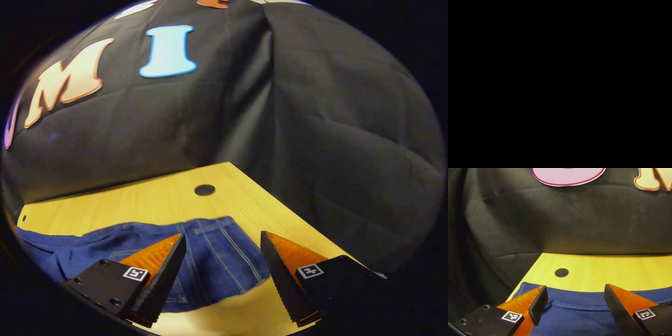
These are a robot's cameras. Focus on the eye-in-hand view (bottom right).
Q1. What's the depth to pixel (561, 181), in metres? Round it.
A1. 0.33 m

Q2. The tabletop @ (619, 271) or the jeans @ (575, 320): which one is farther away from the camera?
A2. The tabletop

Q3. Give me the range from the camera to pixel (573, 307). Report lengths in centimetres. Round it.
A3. 29 cm

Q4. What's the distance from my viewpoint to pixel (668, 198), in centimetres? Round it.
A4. 25 cm

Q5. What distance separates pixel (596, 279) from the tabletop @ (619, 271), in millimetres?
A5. 98 mm

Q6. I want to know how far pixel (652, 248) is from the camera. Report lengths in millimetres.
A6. 407 mm

